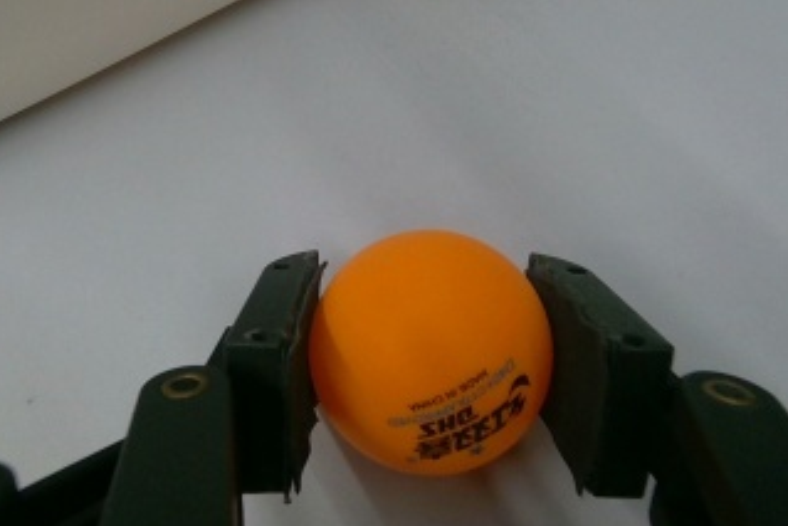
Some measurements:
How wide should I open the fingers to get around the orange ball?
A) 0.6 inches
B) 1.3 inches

B) 1.3 inches

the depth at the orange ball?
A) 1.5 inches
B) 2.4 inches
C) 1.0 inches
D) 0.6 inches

B) 2.4 inches

